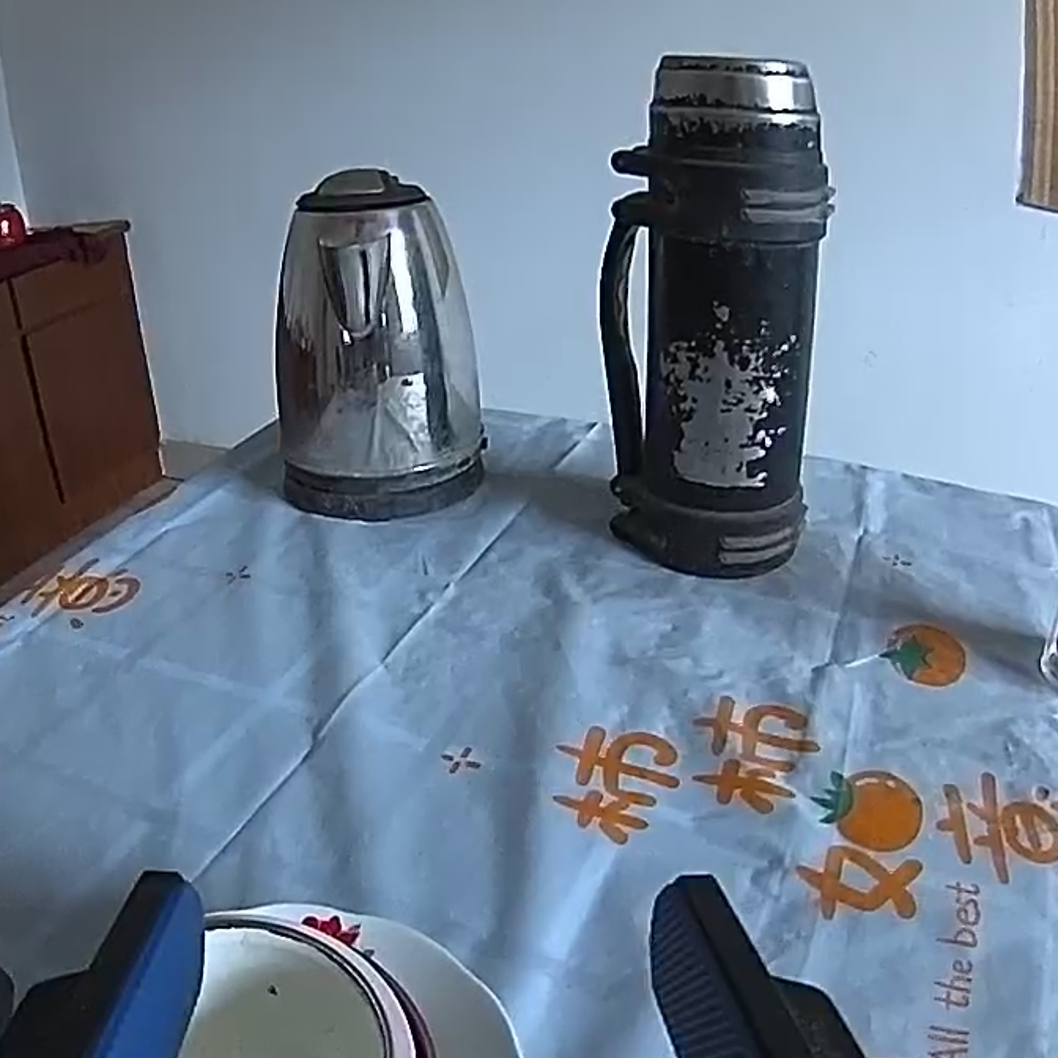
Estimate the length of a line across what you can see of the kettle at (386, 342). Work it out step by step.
Actual span ≈ 14.5 cm
Endpoints: (278, 351), (471, 336)
Span in the image = √((471 − 278)² + (351 − 336)²) = 194 px
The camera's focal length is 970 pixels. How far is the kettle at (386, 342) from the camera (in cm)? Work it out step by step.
Depth = focal length × actual span ÷ span in the image = 970 × 14.5 ÷ 194 = 72.5 cm
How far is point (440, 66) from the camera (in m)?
1.79
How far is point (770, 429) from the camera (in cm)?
56.7
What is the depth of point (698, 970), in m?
0.11
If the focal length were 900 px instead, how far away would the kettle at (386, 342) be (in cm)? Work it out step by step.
Depth = focal length × actual span ÷ span in the image = 900 × 14.5 ÷ 194 = 67.3 cm
